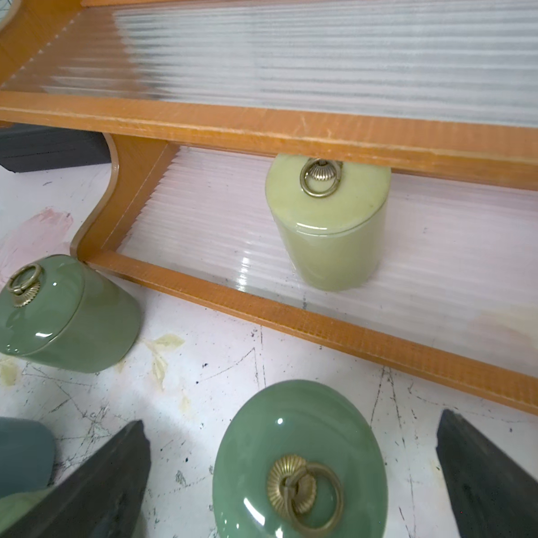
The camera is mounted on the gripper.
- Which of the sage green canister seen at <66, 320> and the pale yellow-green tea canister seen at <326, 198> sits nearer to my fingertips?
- the pale yellow-green tea canister
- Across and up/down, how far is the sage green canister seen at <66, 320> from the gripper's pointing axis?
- left by 15.9 cm, then down by 4.0 cm
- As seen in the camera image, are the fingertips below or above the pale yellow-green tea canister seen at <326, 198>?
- below
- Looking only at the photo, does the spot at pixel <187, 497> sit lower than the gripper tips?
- yes
